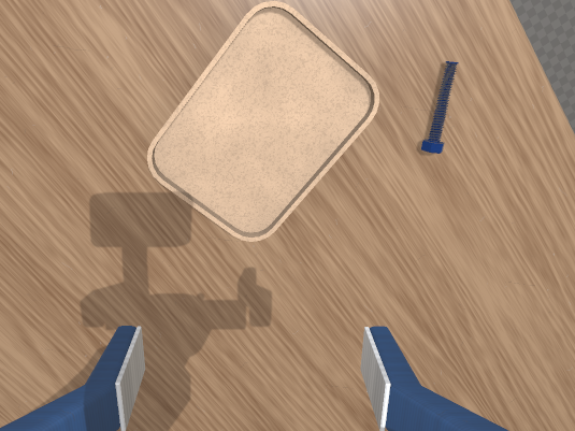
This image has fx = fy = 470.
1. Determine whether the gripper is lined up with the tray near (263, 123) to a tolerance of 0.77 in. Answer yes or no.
No
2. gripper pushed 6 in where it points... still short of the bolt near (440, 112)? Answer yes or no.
Yes
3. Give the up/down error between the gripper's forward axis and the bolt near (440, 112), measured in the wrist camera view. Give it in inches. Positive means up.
+1.5
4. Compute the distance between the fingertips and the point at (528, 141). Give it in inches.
10.4
